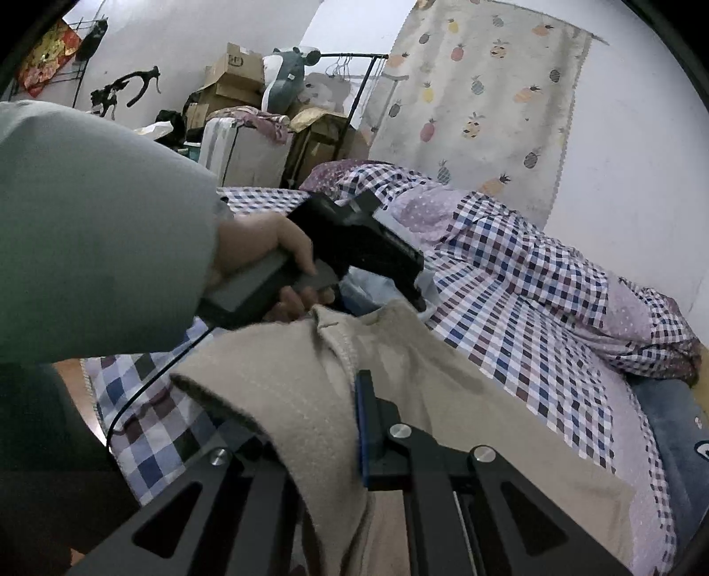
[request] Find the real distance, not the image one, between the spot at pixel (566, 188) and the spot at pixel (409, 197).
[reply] 84.7 cm
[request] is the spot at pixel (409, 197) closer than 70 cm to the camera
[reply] No
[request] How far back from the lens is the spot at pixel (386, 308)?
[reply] 37.0 cm
